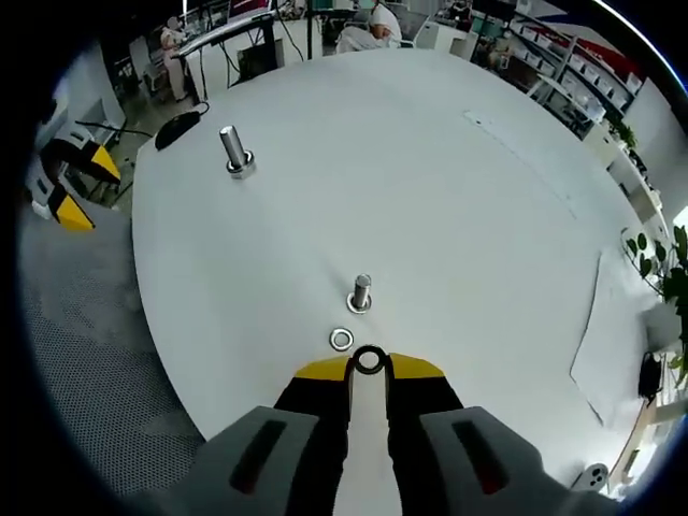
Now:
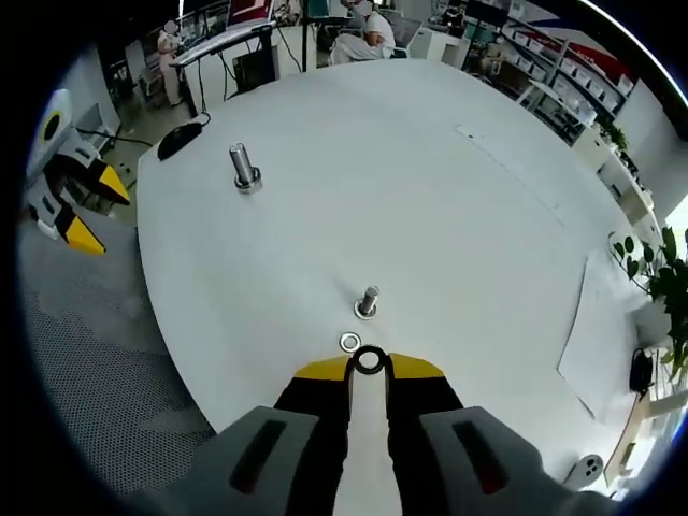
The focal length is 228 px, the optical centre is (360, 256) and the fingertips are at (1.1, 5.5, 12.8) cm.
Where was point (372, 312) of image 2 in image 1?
[366, 305]
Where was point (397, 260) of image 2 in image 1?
[396, 248]
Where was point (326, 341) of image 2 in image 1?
[316, 337]
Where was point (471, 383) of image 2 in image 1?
[472, 383]
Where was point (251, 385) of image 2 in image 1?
[240, 386]
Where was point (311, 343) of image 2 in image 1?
[306, 341]
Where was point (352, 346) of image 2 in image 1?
[344, 343]
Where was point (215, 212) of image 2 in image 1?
[207, 198]
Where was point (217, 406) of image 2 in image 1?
[206, 410]
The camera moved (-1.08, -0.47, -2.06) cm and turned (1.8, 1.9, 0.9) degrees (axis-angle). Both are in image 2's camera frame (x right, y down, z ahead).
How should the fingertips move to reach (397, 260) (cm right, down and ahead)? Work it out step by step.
Same point in image 1: (396, 248)
Lens distortion: small
Corrected for the turn = (396, 248) rotated by (-1.8, -1.9, -0.9) degrees = (388, 255)
Disparity in x = 388 - 397 = -9 px, too small to triangulate
Estimated depth ≈ 23.8 cm
Right of the camera = (x - centre x) · depth / focal length = (397 - 360) · 23.8 / 228 = 3.9 cm
Down from the camera = (y - centre y) · depth / focal length = (260 - 256) · 23.8 / 228 = 0.4 cm
Offset = (right, down, depth) - fingertips = (3.9, 0.4, 23.8) - (1.1, 5.5, 12.8) = (2.8, -5.1, 11.0) cm
If I closed now, would that point be between the fingertips? no
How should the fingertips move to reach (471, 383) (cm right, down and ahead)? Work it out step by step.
Same point in image 1: (472, 383)
Lens distortion: too large to triangulate
Estimated depth ≈ 18.4 cm
Right of the camera ≈ 11.2 cm
Down from the camera ≈ 12.9 cm
Offset = (right, down, depth) - fingertips = (11.2, 12.9, 18.4) - (1.1, 5.5, 12.8) = (10.1, 7.4, 5.6) cm
If I closed now, would that point be between the fingertips? no
